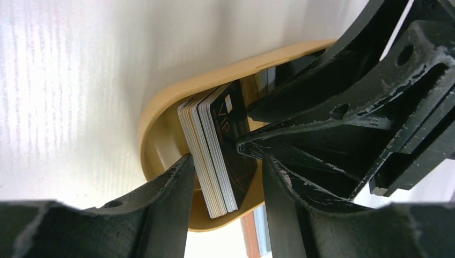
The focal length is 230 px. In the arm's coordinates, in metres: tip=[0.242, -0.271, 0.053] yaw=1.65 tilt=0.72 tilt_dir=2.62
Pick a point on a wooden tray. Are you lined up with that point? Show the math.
Wooden tray: at (155, 107)
Spot straight below the gripper: (204, 138)
Offset right in the picture ~ -0.039 m
Offset up in the picture ~ 0.034 m
Picture right, in the arm's axes = (cos(yaw), sin(yaw)) = (cos(1.65), sin(1.65)) = (-0.079, 0.997)
Picture up, in the arm's axes = (-sin(yaw), cos(yaw)) = (-0.997, -0.079)
Move = offset right * picture right + offset up * picture up = -0.039 * (-0.079, 0.997) + 0.034 * (-0.997, -0.079) = (-0.031, -0.042) m
Target = tip + move = (0.242, -0.271) + (-0.031, -0.042) = (0.211, -0.313) m
Distance to move = sqrt((-0.031)**2 + (-0.042)**2) = 0.052 m
Lined up (within 0.02 m)? 0.052 >= 0.02, so no
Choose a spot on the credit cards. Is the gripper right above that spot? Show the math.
Credit cards: at (212, 150)
Spot straight below the gripper: (204, 138)
Offset right in the picture ~ -0.012 m, after correcting for the viewing angle (in raw pixels, the point is right of the landing spot)
Offset up in the picture ~ 0.009 m, after correcting for the viewing angle (in raw pixels, the point is below the landing spot)
Picture right, in the arm's axes = (cos(yaw), sin(yaw)) = (cos(1.65), sin(1.65)) = (-0.079, 0.997)
Picture up, in the arm's axes = (-sin(yaw), cos(yaw)) = (-0.997, -0.079)
Move = offset right * picture right + offset up * picture up = -0.012 * (-0.079, 0.997) + 0.009 * (-0.997, -0.079) = (-0.008, -0.013) m
Target = tip + move = (0.242, -0.271) + (-0.008, -0.013) = (0.234, -0.284) m
Distance to move = sqrt((-0.008)**2 + (-0.013)**2) = 0.015 m
Lined up (within 0.02 m)? 0.015 < 0.02, so yes
